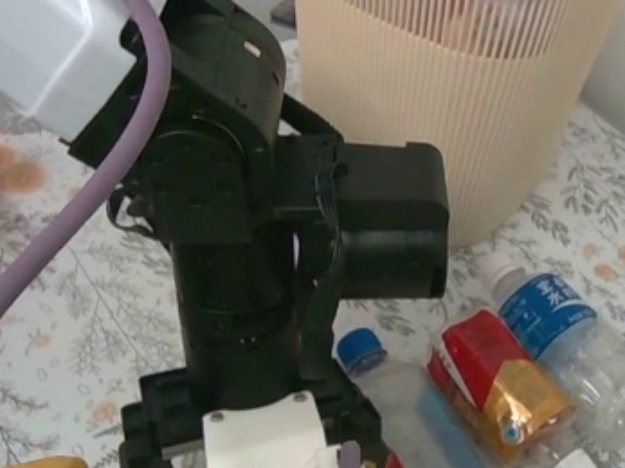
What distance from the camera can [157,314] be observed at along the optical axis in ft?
1.80

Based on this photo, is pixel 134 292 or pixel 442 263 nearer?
pixel 442 263

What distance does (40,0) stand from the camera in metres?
0.23

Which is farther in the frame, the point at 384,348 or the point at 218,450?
the point at 384,348

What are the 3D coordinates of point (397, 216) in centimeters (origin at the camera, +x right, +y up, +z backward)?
(3.6, 0.7, -30.0)

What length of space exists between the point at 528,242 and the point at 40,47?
0.47 m

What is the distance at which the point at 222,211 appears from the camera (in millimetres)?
274

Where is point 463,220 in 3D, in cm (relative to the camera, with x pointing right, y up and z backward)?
(12.6, 1.1, -57.9)

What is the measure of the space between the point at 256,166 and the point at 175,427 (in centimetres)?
14.8

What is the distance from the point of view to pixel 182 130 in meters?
0.25

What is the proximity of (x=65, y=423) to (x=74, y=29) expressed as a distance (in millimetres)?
325

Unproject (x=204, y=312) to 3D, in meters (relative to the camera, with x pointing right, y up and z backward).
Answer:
(-0.047, -0.035, -0.323)

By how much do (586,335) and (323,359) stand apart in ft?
0.77

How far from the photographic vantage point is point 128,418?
382 millimetres

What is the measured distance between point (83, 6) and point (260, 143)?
0.235ft

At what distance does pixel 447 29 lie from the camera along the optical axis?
44.9 cm

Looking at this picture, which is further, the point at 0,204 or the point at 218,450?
the point at 0,204

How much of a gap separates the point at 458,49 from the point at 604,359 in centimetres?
23.8

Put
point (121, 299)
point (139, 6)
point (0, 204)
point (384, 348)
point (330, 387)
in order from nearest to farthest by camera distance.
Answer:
1. point (139, 6)
2. point (330, 387)
3. point (384, 348)
4. point (121, 299)
5. point (0, 204)

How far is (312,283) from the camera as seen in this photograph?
12.48 inches

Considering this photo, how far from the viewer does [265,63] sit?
279mm

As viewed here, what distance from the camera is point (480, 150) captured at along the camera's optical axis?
1.702ft

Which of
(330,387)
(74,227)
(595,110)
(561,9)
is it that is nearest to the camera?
(74,227)
